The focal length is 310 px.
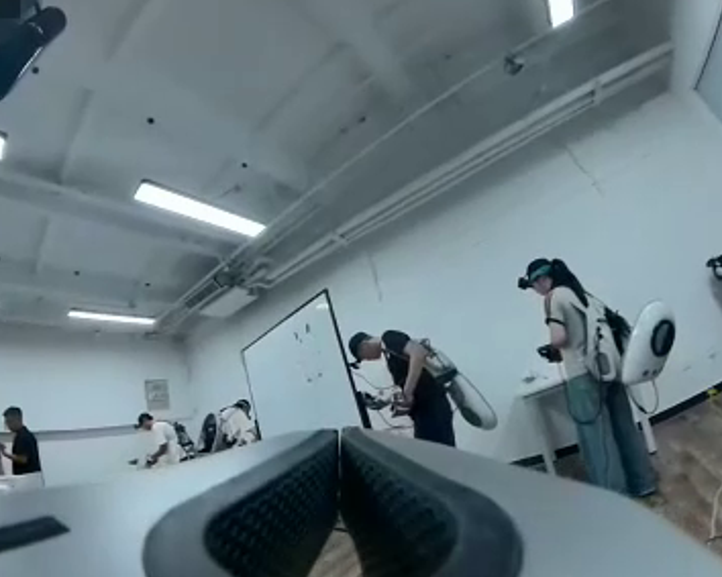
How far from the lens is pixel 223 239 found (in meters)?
3.762

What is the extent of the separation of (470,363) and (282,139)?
2.980m

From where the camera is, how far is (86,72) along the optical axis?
157.9 centimetres

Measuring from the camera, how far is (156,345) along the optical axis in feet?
16.821

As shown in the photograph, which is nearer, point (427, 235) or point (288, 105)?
point (288, 105)

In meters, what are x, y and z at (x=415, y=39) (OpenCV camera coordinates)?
(0.535, -2.313, 2.399)

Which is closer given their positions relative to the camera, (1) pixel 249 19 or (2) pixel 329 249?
(1) pixel 249 19

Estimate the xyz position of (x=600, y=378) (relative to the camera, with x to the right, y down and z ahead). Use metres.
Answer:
(1.254, 0.471, 1.377)

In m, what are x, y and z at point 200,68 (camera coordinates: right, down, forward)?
(-1.309, -1.835, 2.036)

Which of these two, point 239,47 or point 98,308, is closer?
point 239,47

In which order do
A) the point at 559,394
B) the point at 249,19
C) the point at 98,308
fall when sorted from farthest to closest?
1. the point at 98,308
2. the point at 559,394
3. the point at 249,19

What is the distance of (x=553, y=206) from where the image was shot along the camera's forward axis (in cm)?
264.0

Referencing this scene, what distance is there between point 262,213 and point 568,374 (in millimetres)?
3733

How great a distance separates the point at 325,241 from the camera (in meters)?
3.311

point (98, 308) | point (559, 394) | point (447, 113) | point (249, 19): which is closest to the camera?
point (249, 19)

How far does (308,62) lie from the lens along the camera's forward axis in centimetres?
235.7

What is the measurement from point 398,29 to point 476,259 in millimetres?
2291

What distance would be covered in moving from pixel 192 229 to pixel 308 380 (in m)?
2.710

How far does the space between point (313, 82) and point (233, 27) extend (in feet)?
2.932

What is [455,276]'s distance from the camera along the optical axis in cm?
307.6

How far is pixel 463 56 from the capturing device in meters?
2.643

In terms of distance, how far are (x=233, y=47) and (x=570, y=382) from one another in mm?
3348

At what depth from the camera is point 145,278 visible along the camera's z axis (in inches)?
156.83
